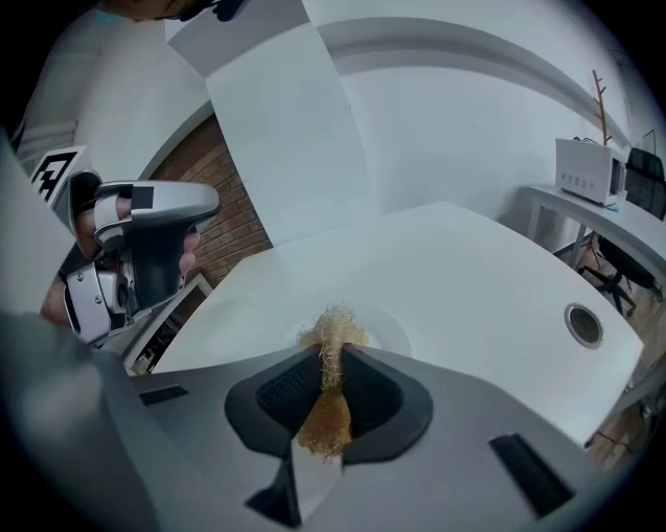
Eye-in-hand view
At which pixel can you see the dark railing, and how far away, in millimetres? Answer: no dark railing visible
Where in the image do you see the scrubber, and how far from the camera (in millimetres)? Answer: 330,336, 106 millimeters
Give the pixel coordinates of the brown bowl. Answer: not found
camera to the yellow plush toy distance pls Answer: yellow plush toy not visible
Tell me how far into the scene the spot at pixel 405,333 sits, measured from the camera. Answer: about 154 millimeters
